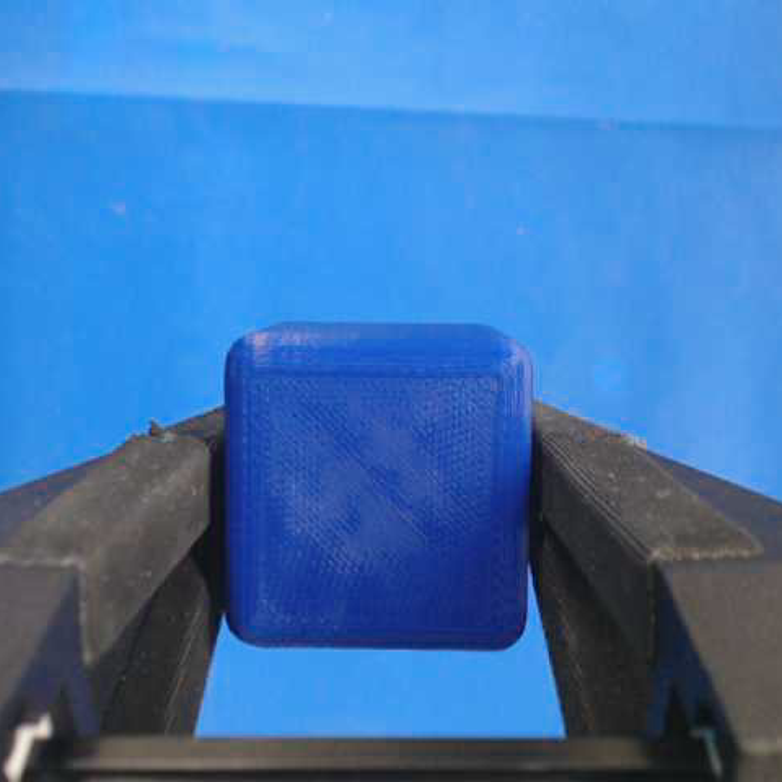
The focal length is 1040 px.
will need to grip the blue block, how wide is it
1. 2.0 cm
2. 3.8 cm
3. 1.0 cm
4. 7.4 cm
2.

